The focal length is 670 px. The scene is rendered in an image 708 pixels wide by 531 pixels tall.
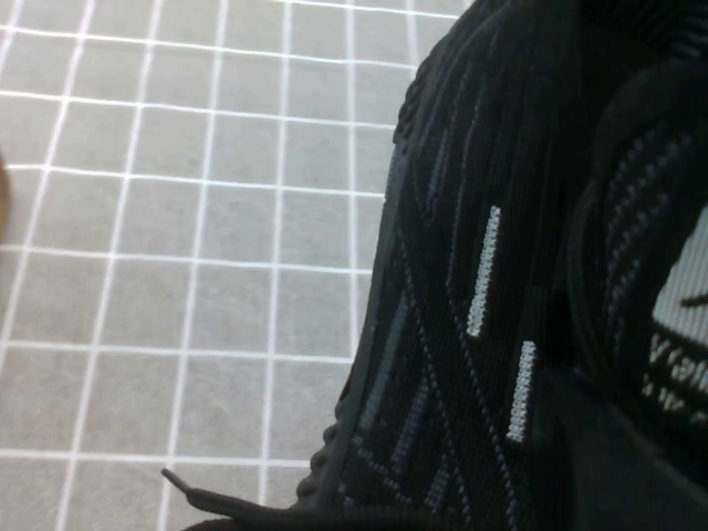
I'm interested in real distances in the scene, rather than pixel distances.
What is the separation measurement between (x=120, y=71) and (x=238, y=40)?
71 millimetres

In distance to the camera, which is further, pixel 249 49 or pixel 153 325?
pixel 249 49

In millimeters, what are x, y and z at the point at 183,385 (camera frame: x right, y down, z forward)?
(-74, 47, 299)

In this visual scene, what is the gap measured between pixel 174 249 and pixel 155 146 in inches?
2.55

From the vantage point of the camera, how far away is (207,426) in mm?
291

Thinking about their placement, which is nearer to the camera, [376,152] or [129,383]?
[129,383]

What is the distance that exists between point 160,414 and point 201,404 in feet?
0.057

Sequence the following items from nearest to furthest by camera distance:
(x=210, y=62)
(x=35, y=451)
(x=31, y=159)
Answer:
(x=35, y=451), (x=31, y=159), (x=210, y=62)

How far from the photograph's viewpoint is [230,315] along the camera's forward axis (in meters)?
0.317

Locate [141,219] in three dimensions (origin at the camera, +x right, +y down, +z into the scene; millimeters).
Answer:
(-104, -30, 336)

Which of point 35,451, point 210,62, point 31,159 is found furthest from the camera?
point 210,62

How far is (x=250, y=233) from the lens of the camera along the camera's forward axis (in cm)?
33.9

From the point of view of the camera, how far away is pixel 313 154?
36.8 cm

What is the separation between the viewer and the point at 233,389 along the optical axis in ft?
0.986

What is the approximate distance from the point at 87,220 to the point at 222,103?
101 millimetres

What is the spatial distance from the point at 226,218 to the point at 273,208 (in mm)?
25

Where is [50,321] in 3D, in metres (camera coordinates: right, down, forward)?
(-0.136, 0.018, 0.306)

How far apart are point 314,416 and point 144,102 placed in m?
0.200

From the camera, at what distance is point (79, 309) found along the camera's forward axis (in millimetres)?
310

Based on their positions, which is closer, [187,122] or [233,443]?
[233,443]

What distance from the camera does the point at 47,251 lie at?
0.322m

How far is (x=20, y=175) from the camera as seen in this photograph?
340mm

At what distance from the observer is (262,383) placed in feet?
0.995
